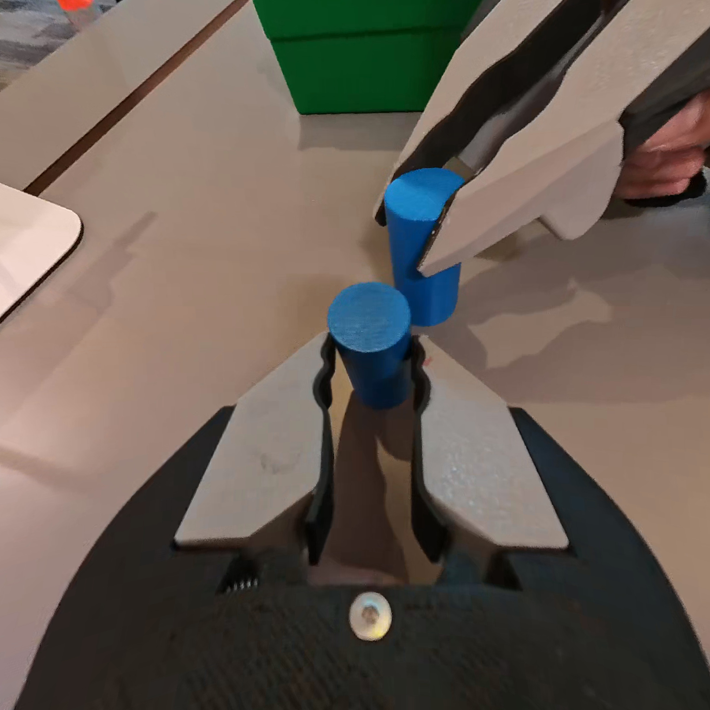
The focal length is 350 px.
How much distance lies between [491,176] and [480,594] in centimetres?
10.7

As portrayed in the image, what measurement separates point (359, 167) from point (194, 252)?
0.127m

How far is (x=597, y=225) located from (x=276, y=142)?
0.233m

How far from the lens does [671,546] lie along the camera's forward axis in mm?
126

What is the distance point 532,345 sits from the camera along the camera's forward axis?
0.172m

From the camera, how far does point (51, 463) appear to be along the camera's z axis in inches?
7.42

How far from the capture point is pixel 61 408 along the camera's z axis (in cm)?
20.3

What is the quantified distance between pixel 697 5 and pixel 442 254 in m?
0.081

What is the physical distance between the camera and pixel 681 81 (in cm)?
8.2

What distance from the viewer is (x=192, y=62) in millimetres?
360

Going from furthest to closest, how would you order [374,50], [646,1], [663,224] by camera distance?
[374,50] > [663,224] > [646,1]

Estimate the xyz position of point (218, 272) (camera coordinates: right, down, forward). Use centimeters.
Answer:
(-8.5, -5.1, 23.0)

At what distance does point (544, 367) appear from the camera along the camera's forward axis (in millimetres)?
166

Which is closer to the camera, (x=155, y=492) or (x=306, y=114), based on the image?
(x=155, y=492)

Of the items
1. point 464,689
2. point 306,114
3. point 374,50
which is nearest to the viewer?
point 464,689

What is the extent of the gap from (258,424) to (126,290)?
200 millimetres

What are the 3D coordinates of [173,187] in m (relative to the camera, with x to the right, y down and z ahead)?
(-0.134, -0.124, 0.277)

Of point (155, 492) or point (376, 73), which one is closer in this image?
point (155, 492)

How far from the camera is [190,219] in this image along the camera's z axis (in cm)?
25.8

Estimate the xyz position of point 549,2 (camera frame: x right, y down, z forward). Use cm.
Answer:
(6.1, -11.0, 11.2)

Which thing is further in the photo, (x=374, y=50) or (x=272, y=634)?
(x=374, y=50)

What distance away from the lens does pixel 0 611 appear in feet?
0.522

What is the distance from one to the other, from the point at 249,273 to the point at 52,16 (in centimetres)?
383.8
